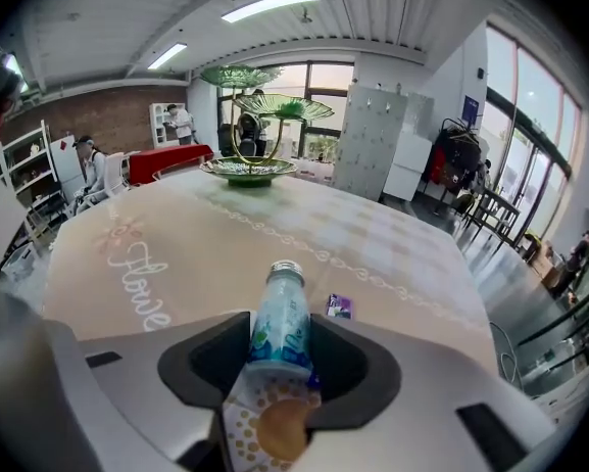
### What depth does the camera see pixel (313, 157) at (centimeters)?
329.8 cm

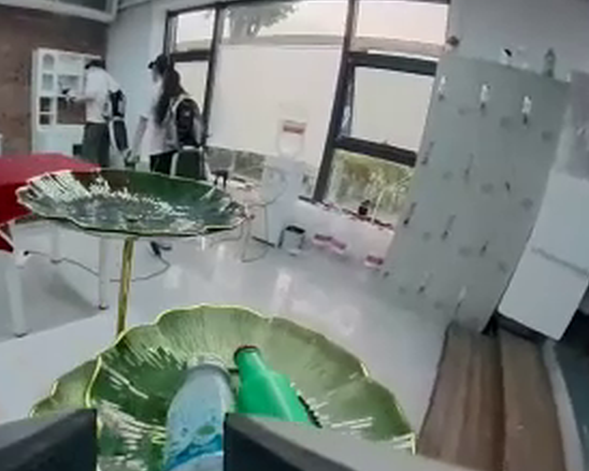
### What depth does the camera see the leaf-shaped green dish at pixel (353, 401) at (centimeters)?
22.5 cm

